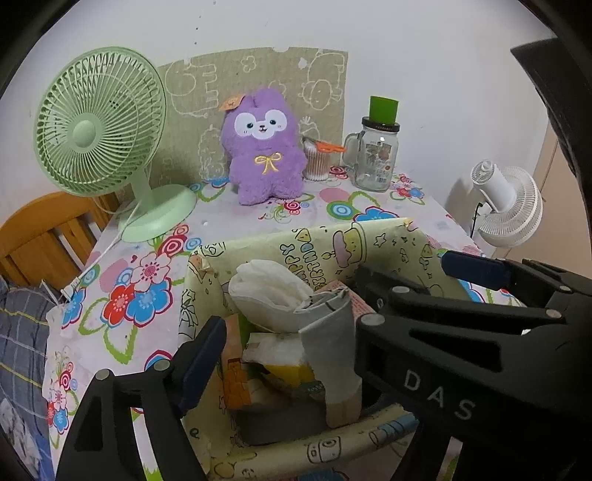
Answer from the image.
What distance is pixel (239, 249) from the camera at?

Pixel (239, 249) sits about 17 centimetres away.

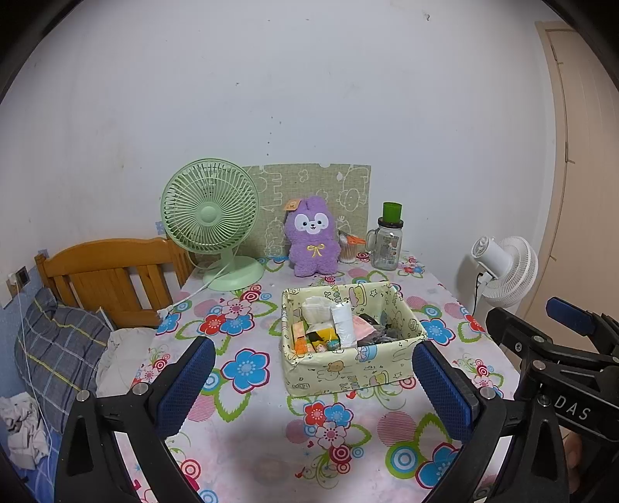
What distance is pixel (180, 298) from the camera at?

Pixel (180, 298) sits about 54 centimetres away.

